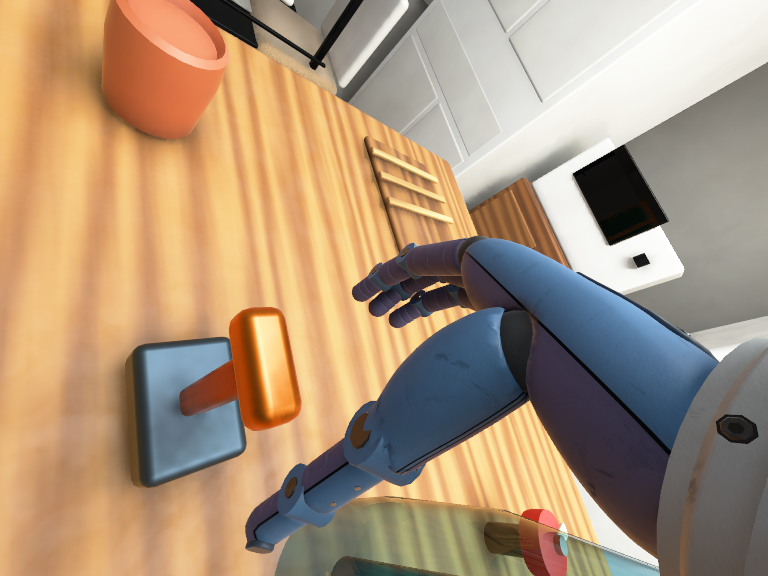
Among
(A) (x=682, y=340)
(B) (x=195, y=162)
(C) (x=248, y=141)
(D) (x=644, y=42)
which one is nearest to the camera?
(A) (x=682, y=340)

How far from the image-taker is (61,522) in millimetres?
193

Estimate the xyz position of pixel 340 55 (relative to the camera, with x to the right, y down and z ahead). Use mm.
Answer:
(-179, -954, 1307)

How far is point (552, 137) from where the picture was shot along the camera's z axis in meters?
1.433

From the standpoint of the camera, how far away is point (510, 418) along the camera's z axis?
61.4cm

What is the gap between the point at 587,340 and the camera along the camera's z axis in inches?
2.67

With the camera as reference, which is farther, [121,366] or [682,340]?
[121,366]

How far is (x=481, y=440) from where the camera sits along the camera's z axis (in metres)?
0.522

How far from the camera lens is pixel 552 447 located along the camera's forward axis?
27.23 inches

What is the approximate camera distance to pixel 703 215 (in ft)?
5.997

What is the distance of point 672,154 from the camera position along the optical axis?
1.921 m

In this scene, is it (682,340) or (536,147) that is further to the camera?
(536,147)

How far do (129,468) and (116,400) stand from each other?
0.048 metres

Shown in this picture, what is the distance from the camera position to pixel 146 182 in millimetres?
306

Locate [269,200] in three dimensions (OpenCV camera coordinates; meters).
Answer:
(-0.145, -0.111, 0.404)

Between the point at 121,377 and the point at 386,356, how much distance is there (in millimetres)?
288

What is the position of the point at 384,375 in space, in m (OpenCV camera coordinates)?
(0.001, 0.117, 0.426)

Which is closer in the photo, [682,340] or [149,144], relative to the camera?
[682,340]

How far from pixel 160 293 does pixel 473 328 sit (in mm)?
291

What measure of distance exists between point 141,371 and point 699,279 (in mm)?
2562

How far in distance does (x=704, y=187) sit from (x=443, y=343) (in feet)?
8.486

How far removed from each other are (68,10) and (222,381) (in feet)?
1.389

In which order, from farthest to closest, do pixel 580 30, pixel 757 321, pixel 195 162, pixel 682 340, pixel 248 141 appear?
1. pixel 757 321
2. pixel 580 30
3. pixel 248 141
4. pixel 195 162
5. pixel 682 340
